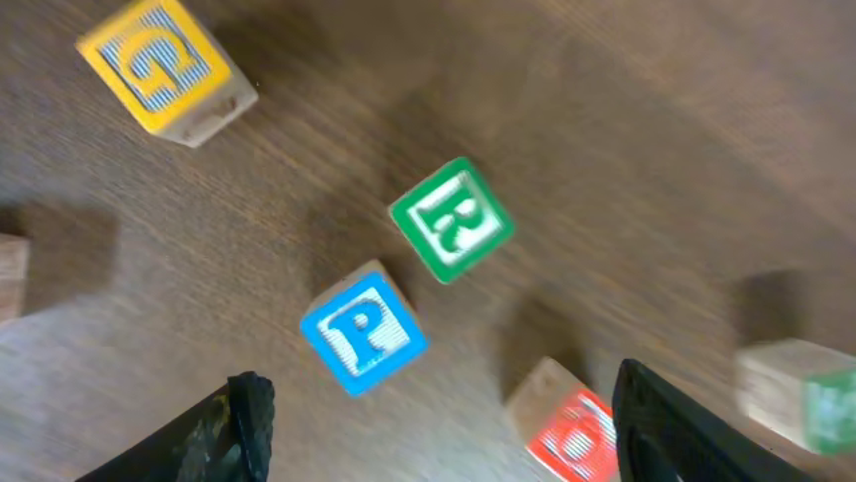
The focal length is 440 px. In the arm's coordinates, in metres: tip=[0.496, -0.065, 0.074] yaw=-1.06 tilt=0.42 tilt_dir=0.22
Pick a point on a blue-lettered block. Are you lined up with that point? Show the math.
Blue-lettered block: at (367, 339)
Where the gripper would land: (406, 335)
Gap right in the image ~ -0.013 m
Gap up in the image ~ -0.001 m
Image right, in the arm's axes = (cos(yaw), sin(yaw)) = (cos(-1.06), sin(-1.06)) = (0.489, -0.872)
Image up, in the arm's axes = (-sin(yaw), cos(yaw)) = (0.872, 0.489)
Move = gap right * image right + gap up * image up = -0.013 * (0.489, -0.872) + (-0.001) * (0.872, 0.489) = (-0.007, 0.011) m
New position = tip + move = (0.496, -0.065) + (-0.007, 0.011) = (0.489, -0.054) m
Length of the move = sqrt((-0.007)**2 + 0.011**2) = 0.013 m
Lined up (within 0.02 m)? 0.013 < 0.02, so yes
